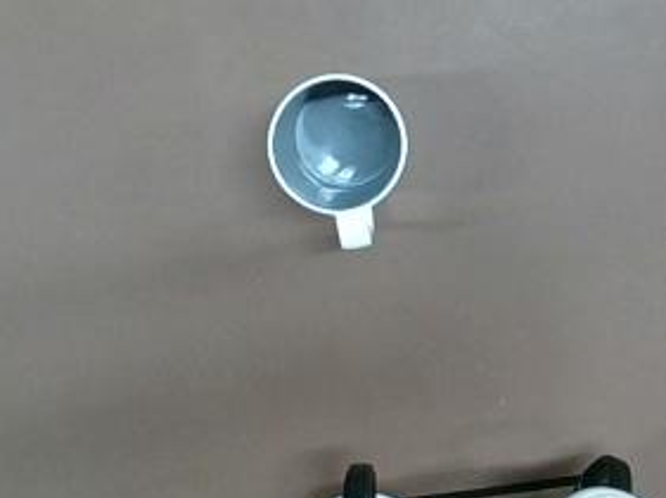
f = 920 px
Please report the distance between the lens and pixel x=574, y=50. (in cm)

60.7

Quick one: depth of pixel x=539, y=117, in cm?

61.8

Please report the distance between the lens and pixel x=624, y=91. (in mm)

608

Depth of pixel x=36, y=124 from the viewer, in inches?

25.7

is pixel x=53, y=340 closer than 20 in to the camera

no

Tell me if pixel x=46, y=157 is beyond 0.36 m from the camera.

yes

